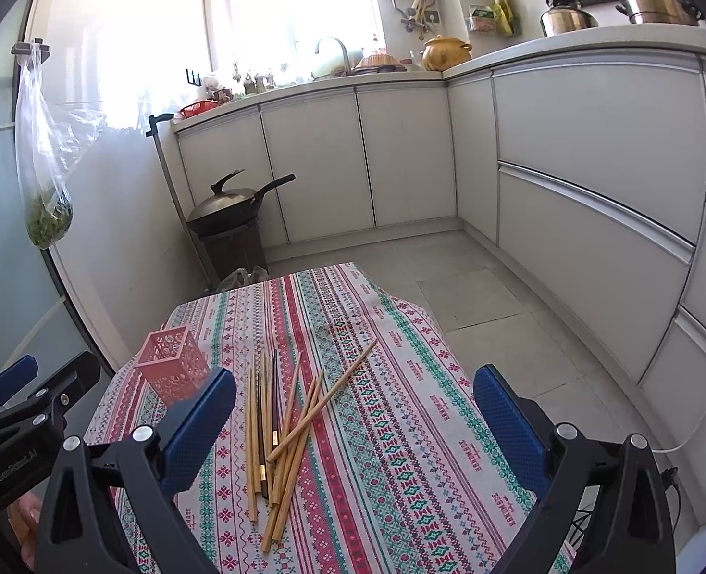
<question>How far back from the lens is the holder at [173, 364]? (Unit: cm) Round it. Spell it out.</question>
<answer>thirty-one centimetres</answer>
<question>How much greater is the camera distance to the spot at pixel [348, 35] than to the spot at pixel [418, 104]? (Unit: cm) Round it. Spell it out.</question>
<answer>twenty-five centimetres</answer>
<question>camera to the cloth at [409, 451] distance pls
(Unit: cm) Round it. Spell it out.</question>
<answer>twenty-seven centimetres</answer>
<question>Could you estimate how much farther the spot at pixel [378, 171] is from the camera than the spot at pixel [411, 298]? (Unit: cm) Round it. Spell it out.</question>
<answer>twenty-three centimetres</answer>
<question>From where this photo was taken, how far away is the spot at pixel [259, 216]? (Unit: cm) Round it. Spell it out.</question>
<answer>one hundred twenty-seven centimetres</answer>
<question>Give the depth of the spot at pixel [343, 137] relative to the camera. (Unit: cm) Round it. Spell it out.</question>
<answer>one hundred thirteen centimetres</answer>
<question>How far into the scene is the spot at pixel [390, 110], counting from the camera? (Unit: cm) Round it. Spell it out.</question>
<answer>one hundred nine centimetres</answer>
<question>Q: distance between the cloth at [409, 451] and the holder at [173, 364]? (Unit: cm) Round it. Spell it out.</question>
<answer>thirty centimetres</answer>
